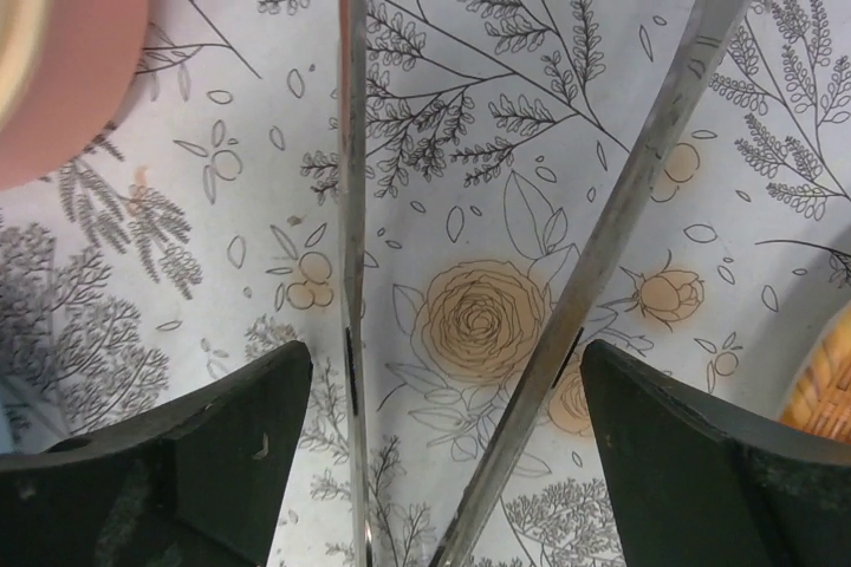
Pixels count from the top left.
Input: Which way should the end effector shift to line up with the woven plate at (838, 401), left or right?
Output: Right.
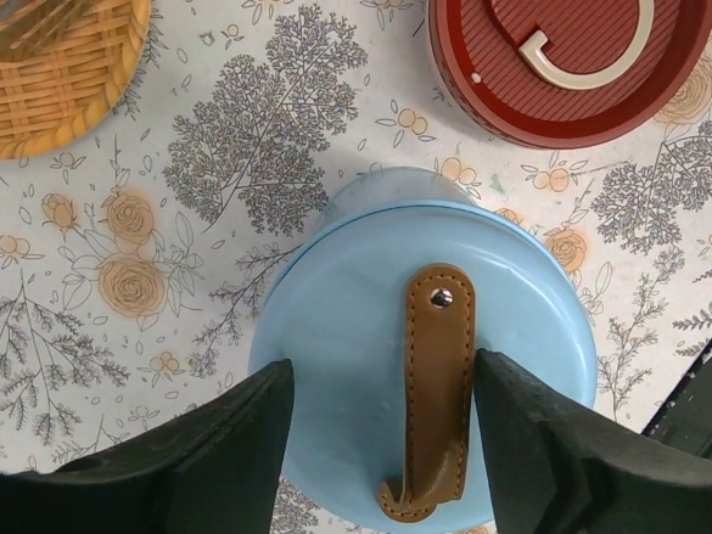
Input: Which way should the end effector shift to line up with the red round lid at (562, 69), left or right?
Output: Right.
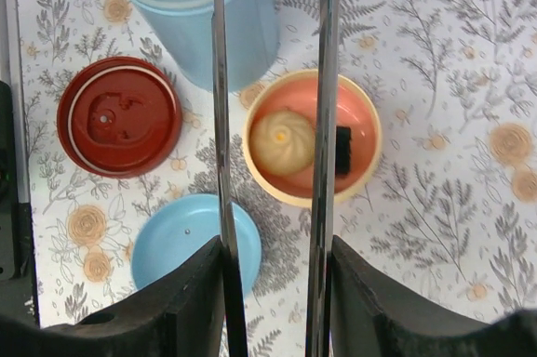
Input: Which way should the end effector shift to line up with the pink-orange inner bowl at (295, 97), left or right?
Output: Right.
